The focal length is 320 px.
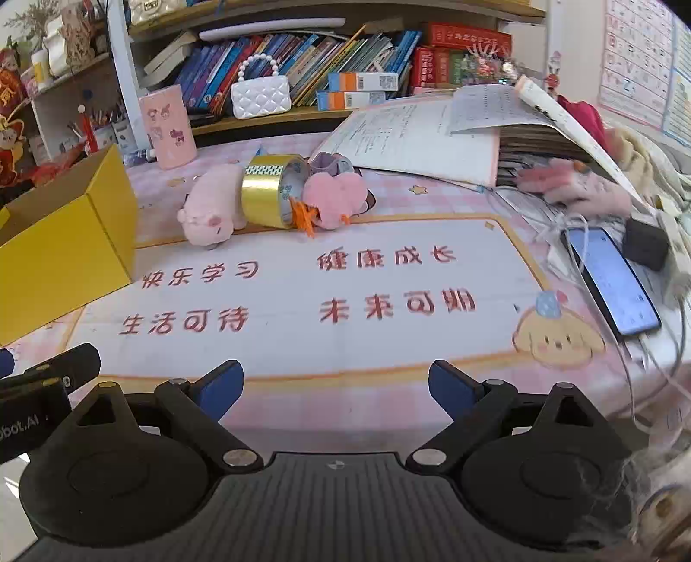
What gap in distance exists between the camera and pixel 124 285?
307mm

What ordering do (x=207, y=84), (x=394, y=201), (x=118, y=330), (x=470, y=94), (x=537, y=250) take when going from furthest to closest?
(x=207, y=84) → (x=470, y=94) → (x=394, y=201) → (x=537, y=250) → (x=118, y=330)

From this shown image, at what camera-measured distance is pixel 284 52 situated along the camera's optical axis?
559 millimetres

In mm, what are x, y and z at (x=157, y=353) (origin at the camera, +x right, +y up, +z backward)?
(-153, -57, -245)

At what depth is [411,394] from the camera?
212 millimetres

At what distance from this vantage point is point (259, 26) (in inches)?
19.49

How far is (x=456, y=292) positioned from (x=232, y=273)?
0.709ft

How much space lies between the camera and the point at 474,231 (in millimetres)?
342

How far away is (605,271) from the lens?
25.7 cm

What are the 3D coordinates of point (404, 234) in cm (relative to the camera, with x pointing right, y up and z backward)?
(7.5, 5.7, -34.2)

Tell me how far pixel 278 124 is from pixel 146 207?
339 mm

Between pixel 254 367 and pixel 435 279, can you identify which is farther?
pixel 435 279

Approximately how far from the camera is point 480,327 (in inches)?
9.75

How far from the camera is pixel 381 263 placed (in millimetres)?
310

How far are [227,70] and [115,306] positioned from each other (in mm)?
586

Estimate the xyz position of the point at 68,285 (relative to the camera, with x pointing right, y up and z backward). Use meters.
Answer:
(-0.293, 0.003, -0.265)

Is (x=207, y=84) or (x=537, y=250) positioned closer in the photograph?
(x=537, y=250)

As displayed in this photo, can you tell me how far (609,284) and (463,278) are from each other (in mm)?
171

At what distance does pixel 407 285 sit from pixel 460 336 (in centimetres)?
7.0

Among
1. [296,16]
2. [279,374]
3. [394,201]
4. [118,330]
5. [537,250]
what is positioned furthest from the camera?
[296,16]

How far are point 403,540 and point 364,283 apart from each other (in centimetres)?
25.9

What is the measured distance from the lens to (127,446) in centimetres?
5.2
